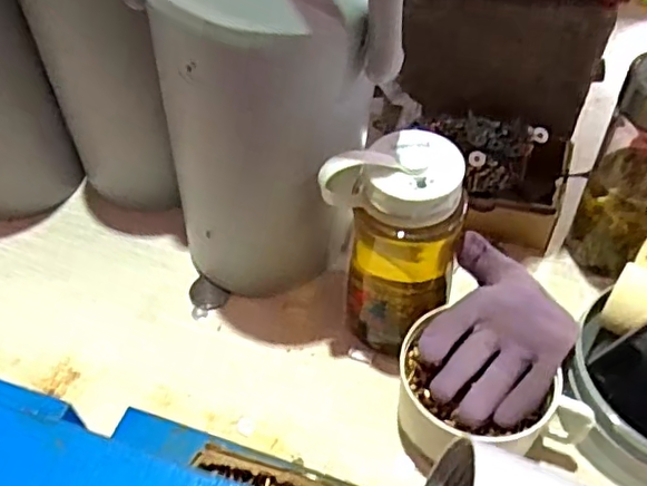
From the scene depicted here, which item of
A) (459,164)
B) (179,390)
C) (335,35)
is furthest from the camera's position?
(179,390)

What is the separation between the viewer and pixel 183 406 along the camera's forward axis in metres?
0.525

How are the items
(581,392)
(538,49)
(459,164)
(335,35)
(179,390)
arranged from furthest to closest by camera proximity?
(538,49), (179,390), (581,392), (459,164), (335,35)

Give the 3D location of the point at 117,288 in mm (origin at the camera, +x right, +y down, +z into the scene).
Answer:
(-191, 42, 598)

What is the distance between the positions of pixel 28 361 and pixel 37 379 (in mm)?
23

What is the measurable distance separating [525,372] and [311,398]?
172mm

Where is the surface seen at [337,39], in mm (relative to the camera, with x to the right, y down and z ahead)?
(9, -120, 385)

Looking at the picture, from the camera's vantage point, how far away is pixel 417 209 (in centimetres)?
44.1

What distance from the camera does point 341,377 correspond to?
542 mm

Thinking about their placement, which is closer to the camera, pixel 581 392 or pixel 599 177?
pixel 581 392

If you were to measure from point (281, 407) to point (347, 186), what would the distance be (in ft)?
0.639

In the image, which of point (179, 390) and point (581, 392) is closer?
point (581, 392)

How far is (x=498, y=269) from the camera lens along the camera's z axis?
50.4 centimetres

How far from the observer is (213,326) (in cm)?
57.5

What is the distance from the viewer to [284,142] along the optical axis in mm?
461

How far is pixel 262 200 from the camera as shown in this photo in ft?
1.694

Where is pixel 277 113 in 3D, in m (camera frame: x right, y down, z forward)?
(-0.030, -0.086, 0.432)

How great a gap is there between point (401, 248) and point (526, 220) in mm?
179

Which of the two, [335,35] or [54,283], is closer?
[335,35]

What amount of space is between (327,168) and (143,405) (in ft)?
0.828

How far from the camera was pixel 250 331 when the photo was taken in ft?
1.874

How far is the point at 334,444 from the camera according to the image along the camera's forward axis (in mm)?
506

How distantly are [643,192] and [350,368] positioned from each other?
284mm
